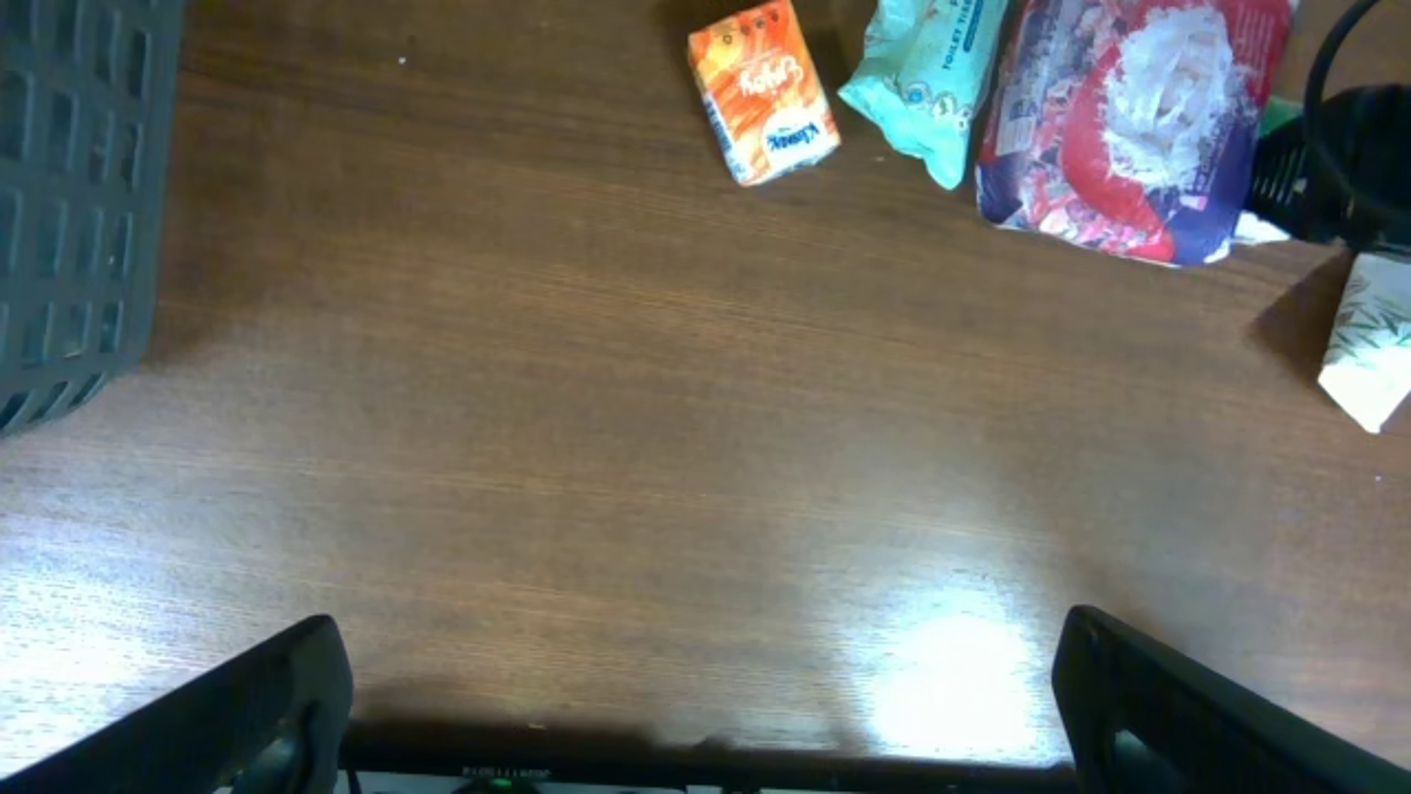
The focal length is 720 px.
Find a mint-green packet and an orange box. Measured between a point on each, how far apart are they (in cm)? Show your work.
Mint-green packet: at (918, 84), depth ≈ 33.8 cm
Orange box: at (752, 65), depth ≈ 34.1 cm
Gap in the image plane ≈ 7.9 cm
Depth gap = 34.1 − 33.8 = 0.3 cm
Distance = √(gap in the image plane² + depth gap²) = √(7.9² + 0.3²) = 7.9 cm
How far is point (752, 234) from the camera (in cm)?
38.0
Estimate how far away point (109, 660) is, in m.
0.356
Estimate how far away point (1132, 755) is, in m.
0.078
